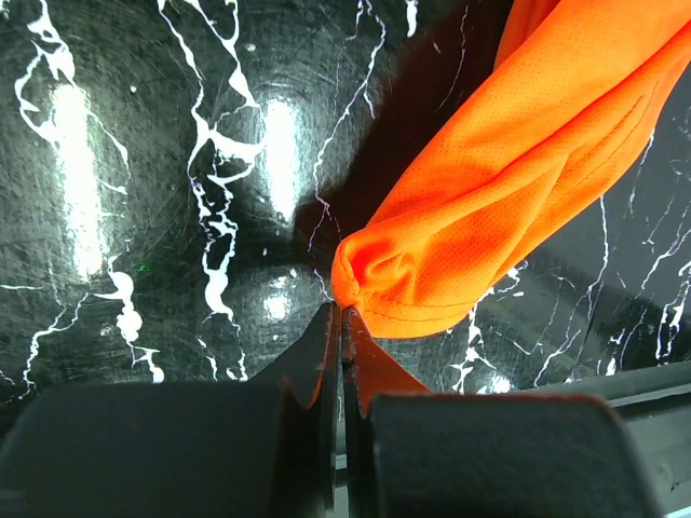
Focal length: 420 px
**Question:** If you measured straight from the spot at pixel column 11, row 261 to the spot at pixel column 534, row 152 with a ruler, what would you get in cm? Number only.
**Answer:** 17.3

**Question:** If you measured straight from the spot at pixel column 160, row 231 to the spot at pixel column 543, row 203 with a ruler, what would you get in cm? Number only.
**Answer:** 13.8

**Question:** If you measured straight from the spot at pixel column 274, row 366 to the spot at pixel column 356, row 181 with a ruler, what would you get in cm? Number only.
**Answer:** 9.6

